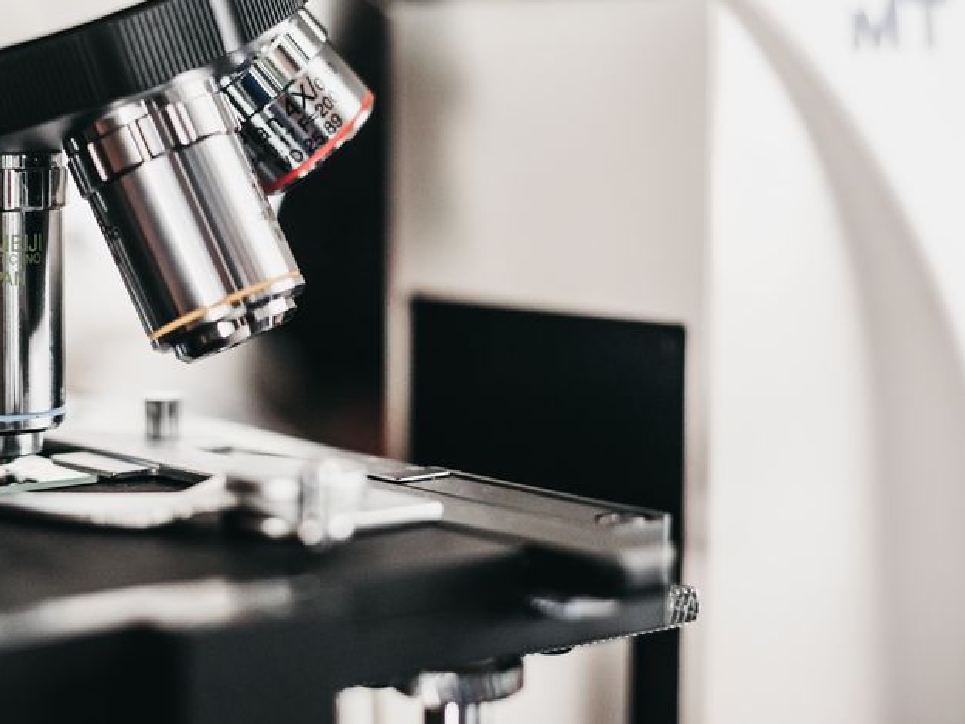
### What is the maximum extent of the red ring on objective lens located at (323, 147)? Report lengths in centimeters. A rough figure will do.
2 centimeters

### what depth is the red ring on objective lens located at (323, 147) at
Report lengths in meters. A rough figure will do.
0.41 meters

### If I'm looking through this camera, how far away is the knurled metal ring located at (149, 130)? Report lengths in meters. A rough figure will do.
0.37 meters

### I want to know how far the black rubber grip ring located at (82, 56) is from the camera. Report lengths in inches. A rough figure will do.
14 inches

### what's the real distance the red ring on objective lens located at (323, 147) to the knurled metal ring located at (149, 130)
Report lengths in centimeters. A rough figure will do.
5 centimeters

